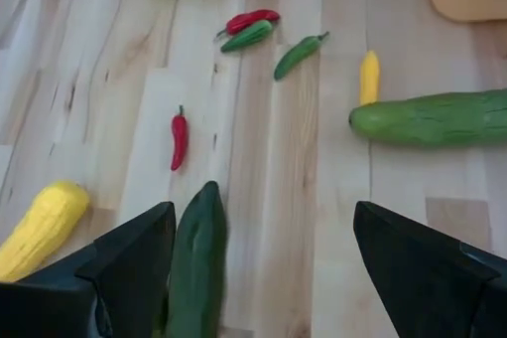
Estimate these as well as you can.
1. In this wrist-cam shot, is the dark green cucumber located at 195,257 on the left or the right side of the fingers?
left
2. how far is the dark green cucumber located at 195,257 in front of gripper along the direction its pointing
Report lengths in centimeters.
10.9
3. Vertical misalignment, gripper frame, to the dark green cucumber located at 195,257: how much and which way? Report lengths in centimeters. Use signs: + is up.
-9.7
